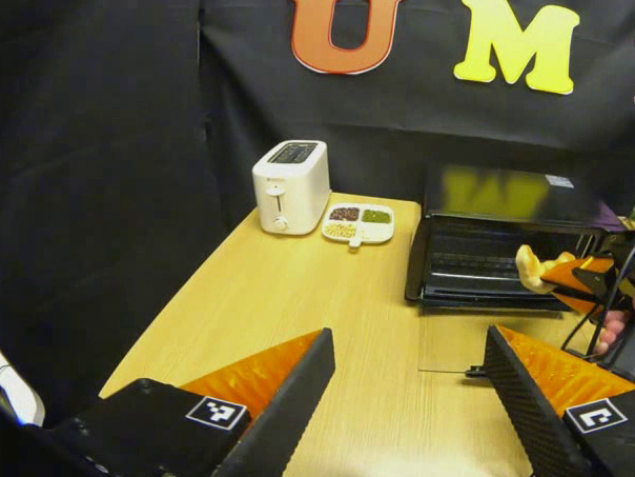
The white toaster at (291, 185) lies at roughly 57.8 cm from the camera.
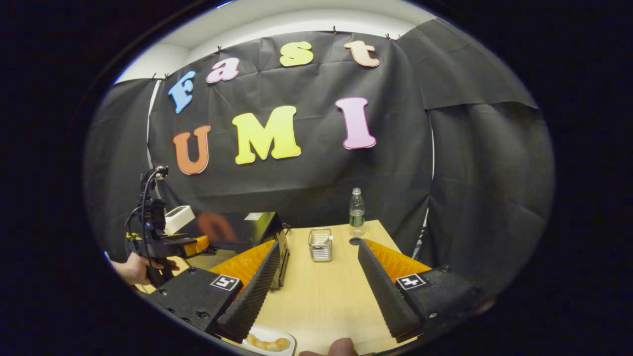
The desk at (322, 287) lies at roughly 34.4 cm from the camera.
